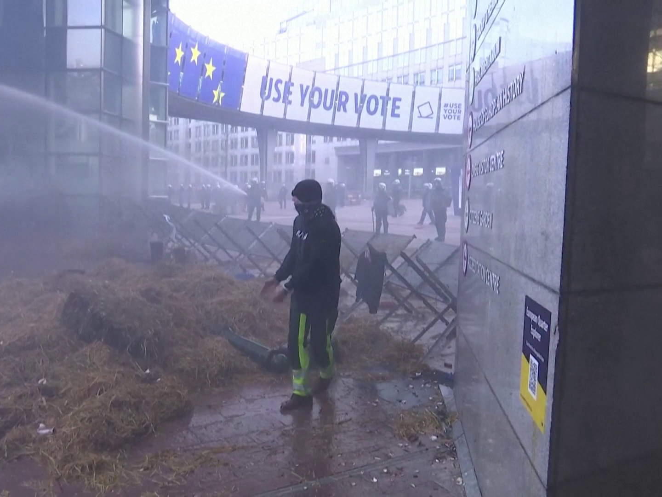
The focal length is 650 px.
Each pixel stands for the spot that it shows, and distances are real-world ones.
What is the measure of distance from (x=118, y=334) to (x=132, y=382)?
882 millimetres

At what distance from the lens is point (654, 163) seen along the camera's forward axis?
2.39 m

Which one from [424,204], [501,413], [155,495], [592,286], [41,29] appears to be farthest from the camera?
[424,204]

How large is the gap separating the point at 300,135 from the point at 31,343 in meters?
47.2

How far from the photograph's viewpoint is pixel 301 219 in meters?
5.57

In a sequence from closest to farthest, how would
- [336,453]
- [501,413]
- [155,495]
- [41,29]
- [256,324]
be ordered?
[501,413] → [155,495] → [336,453] → [256,324] → [41,29]

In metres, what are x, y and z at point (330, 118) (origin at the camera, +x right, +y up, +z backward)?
(-0.04, 7.00, -35.00)

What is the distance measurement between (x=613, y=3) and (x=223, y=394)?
14.9 feet

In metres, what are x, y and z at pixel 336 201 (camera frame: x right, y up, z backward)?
(0.28, 2.30, -32.04)

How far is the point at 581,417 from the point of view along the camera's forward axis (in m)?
2.35

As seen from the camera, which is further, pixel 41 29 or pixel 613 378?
pixel 41 29

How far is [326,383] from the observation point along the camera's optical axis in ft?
19.4

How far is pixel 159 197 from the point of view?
66.6 feet

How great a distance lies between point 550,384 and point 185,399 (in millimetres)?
3662

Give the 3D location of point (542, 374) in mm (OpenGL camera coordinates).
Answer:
(781, -464, -2410)

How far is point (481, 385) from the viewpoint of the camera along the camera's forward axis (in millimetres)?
3809

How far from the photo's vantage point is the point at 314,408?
214 inches

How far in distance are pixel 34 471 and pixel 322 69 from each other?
4090 cm

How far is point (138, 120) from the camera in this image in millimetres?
18735

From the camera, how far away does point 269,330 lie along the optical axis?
7.86m

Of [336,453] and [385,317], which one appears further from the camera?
[385,317]

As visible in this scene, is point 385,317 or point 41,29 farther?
point 41,29

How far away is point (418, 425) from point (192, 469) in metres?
1.76
